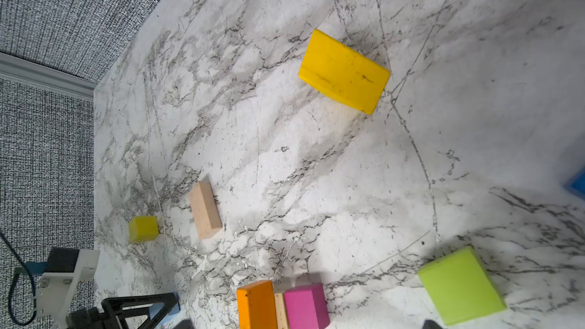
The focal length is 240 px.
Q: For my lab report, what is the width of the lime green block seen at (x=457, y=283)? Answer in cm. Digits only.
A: 3.0
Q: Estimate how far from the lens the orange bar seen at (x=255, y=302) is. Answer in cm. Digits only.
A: 18.7
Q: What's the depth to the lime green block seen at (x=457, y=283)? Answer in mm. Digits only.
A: 126
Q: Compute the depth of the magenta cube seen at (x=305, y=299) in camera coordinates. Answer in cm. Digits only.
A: 18.4
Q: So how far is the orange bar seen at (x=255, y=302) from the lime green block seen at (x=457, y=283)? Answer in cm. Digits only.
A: 13.9
